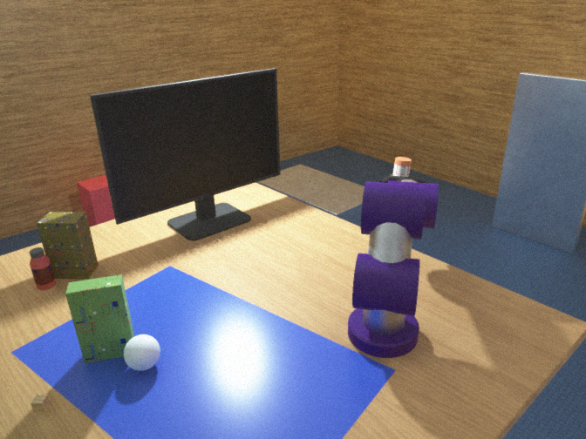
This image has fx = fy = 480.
Is it the bottle at (41, 269) or the box at (100, 317) that's farther from the camera? The bottle is deeper.
Along the viewing direction, how far away is the ball at (141, 352), in centimetres? Roughly is fine. Approximately 90 cm.
camera-to-pixel (184, 191) minus camera-to-pixel (91, 320), in centimetres? Roughly is fine. by 49 cm
Which is closer to where the photo was taken from, the block at (40, 402) or pixel (59, 215)? The block at (40, 402) is the nearer one.
Who's closer to the camera, pixel (491, 376) or pixel (190, 127)? Pixel (491, 376) is nearer the lens.
Estimate the camera's range to pixel (54, 372). Give it in centimetres. Roughly is fine. It's roughly 94 cm from the lens.
Estimate how far from the lens pixel (273, 172) is. Give it in centimetres. Roughly is fine. Close to 160 cm.
Compute the norm of the vector from pixel (59, 215) to the ball at (141, 352). Give it in centimetres. Roughly is fine. Just about 49 cm.
